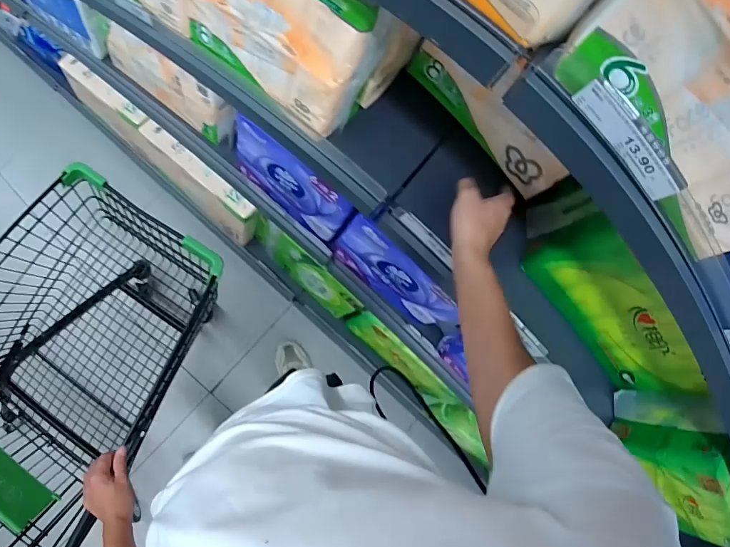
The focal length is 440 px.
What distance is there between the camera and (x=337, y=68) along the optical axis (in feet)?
1.445

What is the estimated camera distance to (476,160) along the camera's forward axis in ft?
2.245

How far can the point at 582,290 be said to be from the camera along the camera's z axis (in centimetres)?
57.5

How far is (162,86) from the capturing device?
2.712 feet

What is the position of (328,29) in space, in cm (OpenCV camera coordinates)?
(-2.4, -24.4, 39.2)

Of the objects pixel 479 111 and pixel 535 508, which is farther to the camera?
pixel 479 111

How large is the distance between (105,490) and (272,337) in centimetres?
93.4

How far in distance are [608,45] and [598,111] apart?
50mm

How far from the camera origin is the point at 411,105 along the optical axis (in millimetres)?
658

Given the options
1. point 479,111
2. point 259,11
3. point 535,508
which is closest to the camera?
point 535,508

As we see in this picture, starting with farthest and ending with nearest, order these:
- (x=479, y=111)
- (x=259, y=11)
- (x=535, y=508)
(x=479, y=111) > (x=259, y=11) > (x=535, y=508)

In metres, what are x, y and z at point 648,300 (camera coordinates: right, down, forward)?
(0.380, 0.029, 0.486)

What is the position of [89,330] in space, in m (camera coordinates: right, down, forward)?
(-0.642, 0.135, 0.877)

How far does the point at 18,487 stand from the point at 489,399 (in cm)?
90.6

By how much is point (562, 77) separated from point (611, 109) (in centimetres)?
4.3

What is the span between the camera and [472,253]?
0.485 m

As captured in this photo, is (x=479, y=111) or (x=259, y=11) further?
(x=479, y=111)

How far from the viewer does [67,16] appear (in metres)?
0.779

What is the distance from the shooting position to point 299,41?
0.436 metres

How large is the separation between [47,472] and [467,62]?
107.0cm

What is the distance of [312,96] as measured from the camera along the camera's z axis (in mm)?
512

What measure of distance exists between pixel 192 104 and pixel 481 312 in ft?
2.359
